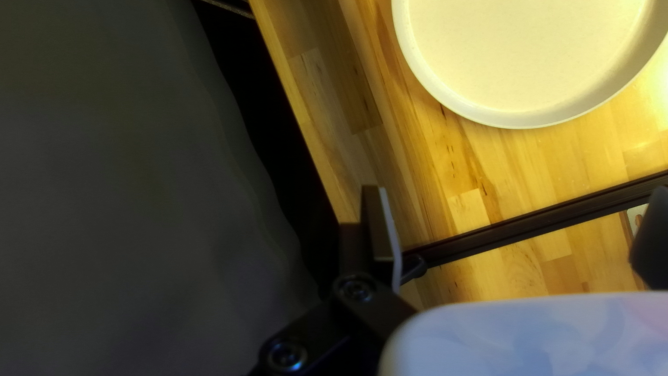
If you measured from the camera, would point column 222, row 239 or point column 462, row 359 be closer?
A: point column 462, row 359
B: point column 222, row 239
A
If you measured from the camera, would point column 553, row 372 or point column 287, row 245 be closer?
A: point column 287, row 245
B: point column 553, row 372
B
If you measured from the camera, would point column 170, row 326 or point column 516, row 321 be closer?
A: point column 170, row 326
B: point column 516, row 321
B
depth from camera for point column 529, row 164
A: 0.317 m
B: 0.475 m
B
